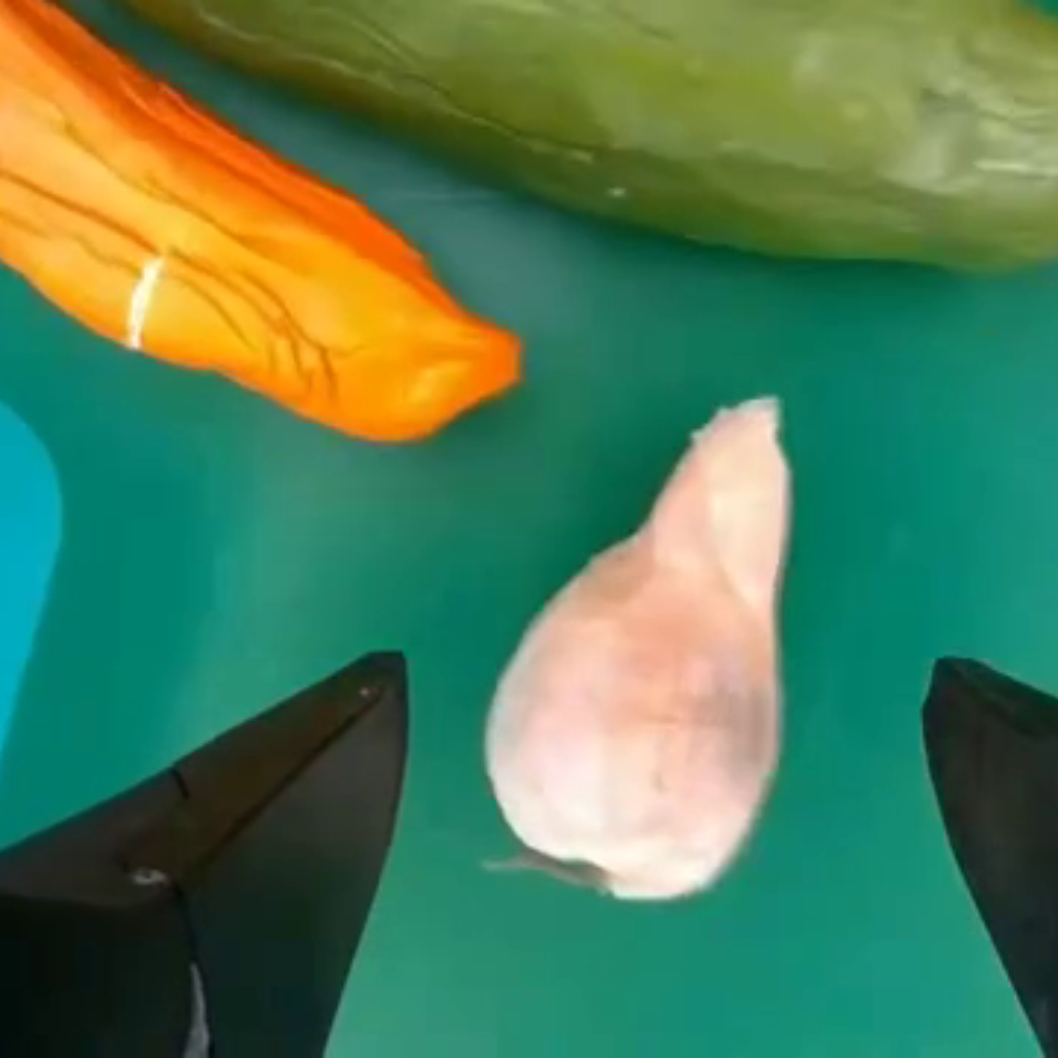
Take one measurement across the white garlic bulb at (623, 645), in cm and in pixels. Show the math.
Actual size ≈ 3.8 cm
Edge pixels: (523, 641), (778, 652)
Size in the image = √((778 - 523)² + (652 - 641)²) = 255 px
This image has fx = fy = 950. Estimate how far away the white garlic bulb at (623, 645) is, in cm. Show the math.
Distance = focal length × actual size / size in the image = 950 × 3.8 / 255 = 14.2 cm
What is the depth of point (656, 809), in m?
0.135
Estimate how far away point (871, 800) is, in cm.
15.7
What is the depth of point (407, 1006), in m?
0.166
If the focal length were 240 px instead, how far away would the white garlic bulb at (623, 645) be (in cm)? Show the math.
Distance = focal length × actual size / size in the image = 240 × 3.8 / 255 = 3.6 cm
